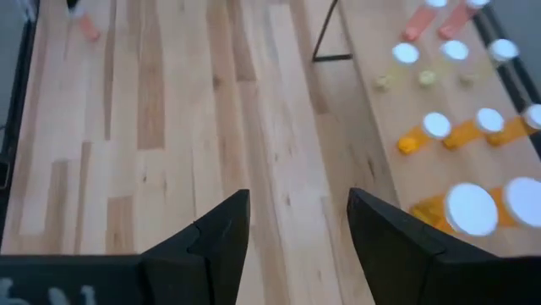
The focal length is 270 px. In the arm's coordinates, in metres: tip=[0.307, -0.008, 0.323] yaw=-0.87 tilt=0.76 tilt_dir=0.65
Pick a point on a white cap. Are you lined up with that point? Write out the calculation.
White cap: at (470, 204)
Where the gripper would land if lowered straight down: (268, 251)
Error right in the picture ≈ 0.167 m
Error up in the picture ≈ 0.027 m
Picture right, in the arm's axes = (cos(yaw), sin(yaw)) = (cos(-0.87), sin(-0.87)) = (0.645, -0.764)
Picture up, in the arm's axes = (-sin(yaw), cos(yaw)) = (0.764, 0.645)
Move = error right × picture right + error up × picture up = 0.167 × (0.645, -0.764) + 0.027 × (0.764, 0.645) = (0.128, -0.110) m
Target = tip + move = (0.307, -0.008) + (0.128, -0.110) = (0.435, -0.118) m
Length of the move = √(0.128² + (-0.110)²) = 0.169 m
Lined up (within 0.02 m)? 0.169 ≥ 0.02, so no
